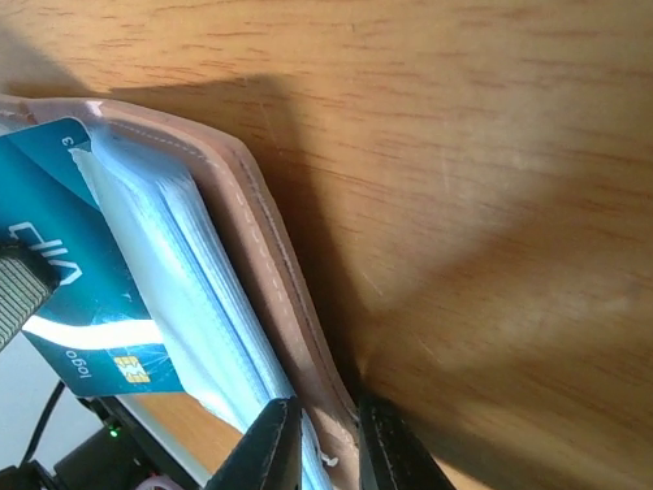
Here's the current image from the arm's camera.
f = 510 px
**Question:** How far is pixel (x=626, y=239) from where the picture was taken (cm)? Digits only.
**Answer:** 4.4

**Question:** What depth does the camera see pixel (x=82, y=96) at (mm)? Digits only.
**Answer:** 117

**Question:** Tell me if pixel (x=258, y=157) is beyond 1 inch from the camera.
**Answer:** Yes.

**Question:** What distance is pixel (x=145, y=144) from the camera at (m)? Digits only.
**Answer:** 0.091

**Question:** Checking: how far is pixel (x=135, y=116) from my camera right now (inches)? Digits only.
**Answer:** 3.6

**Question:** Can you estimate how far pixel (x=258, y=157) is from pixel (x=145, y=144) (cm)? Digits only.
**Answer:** 2.6

